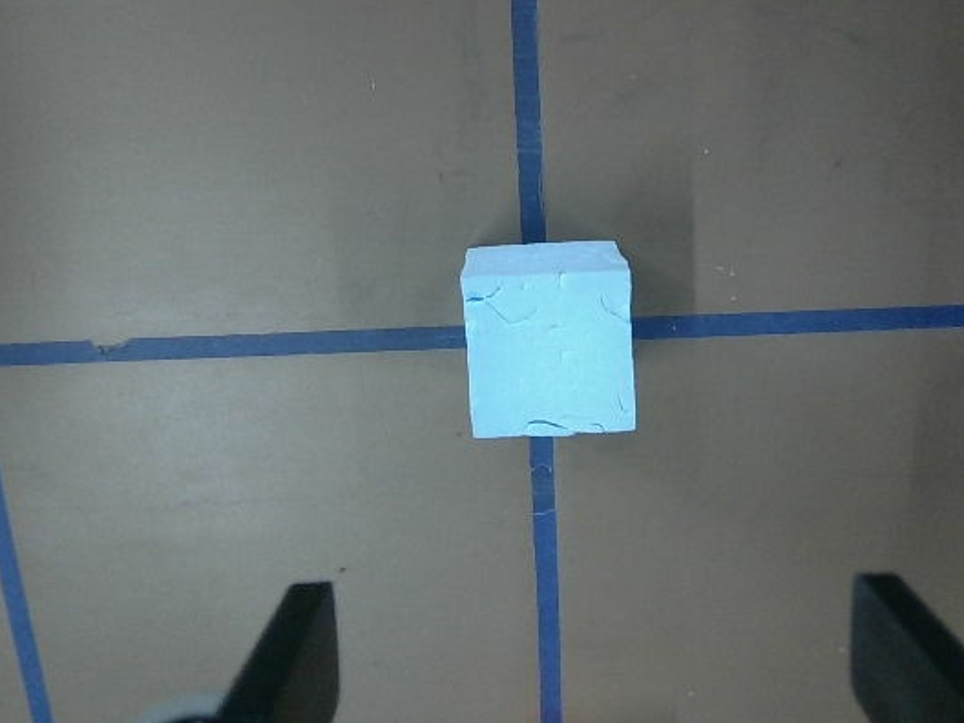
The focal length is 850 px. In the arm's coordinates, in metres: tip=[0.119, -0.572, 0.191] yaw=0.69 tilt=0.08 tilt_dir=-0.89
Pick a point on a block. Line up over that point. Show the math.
Block: pixel (548, 307)
Where the gripper would land: (560, 375)
Error right in the image: about -0.004 m
Error up in the image: about 0.024 m
Image right, in the arm's axes = (cos(yaw), sin(yaw)) = (cos(0.69), sin(0.69)) = (0.771, 0.637)
Image up, in the arm's axes = (-sin(yaw), cos(yaw)) = (-0.637, 0.771)
Move = error right * image right + error up * image up = -0.004 * (0.771, 0.637) + 0.024 * (-0.637, 0.771) = (-0.018, 0.016) m
Goal = tip + move = (0.119, -0.572) + (-0.018, 0.016) = (0.101, -0.556) m
Distance to move = sqrt((-0.018)^2 + 0.016^2) = 0.024 m
Lined up to begin with (within 0.02 m)? 0.024 >= 0.02, so no
